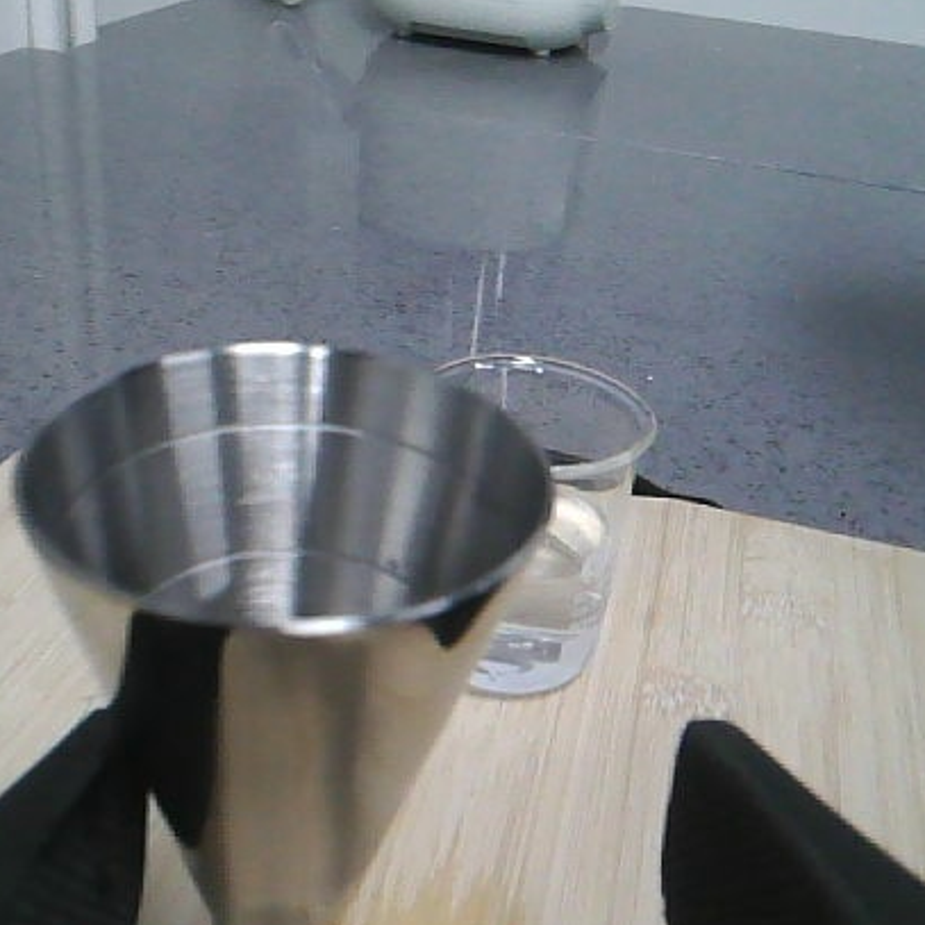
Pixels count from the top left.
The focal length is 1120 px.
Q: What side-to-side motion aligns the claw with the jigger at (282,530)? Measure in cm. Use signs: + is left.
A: 1.4
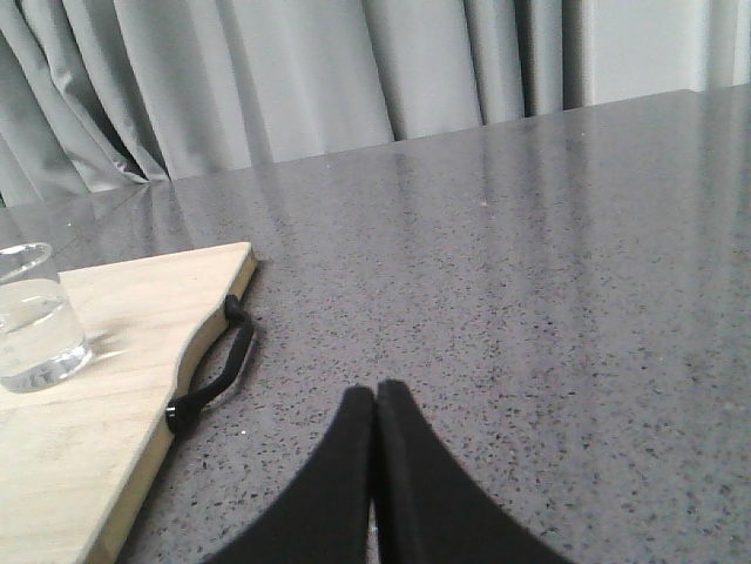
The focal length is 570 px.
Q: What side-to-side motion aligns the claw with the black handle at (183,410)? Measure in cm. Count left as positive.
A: 8.7
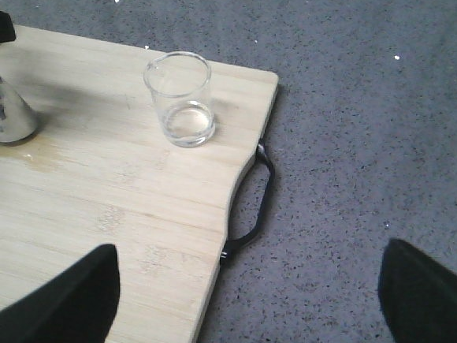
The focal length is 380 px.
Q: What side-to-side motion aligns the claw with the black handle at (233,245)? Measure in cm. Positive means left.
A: 1.4
